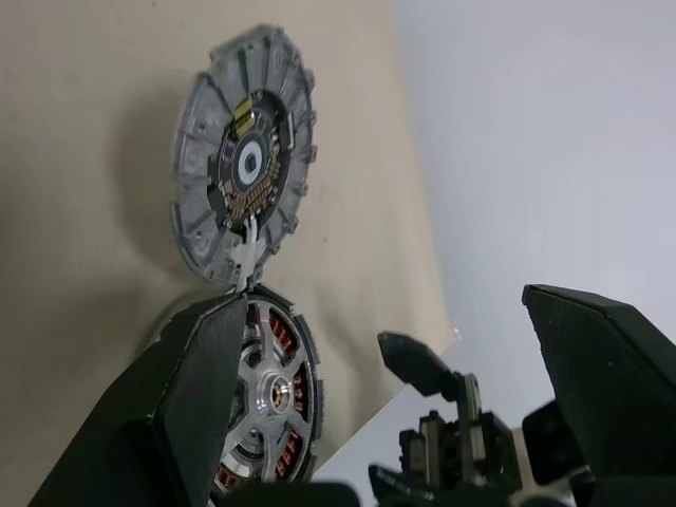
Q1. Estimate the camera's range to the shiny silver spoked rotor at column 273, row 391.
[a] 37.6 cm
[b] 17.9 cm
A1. [b]

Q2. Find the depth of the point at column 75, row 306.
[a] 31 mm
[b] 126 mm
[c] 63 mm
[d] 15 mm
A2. [b]

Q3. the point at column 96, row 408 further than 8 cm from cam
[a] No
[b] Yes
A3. [a]

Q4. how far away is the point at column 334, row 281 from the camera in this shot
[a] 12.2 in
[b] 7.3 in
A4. [a]

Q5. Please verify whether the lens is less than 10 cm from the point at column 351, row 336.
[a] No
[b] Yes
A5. [a]

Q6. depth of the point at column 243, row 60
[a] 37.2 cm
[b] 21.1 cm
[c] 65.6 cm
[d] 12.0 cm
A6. [d]

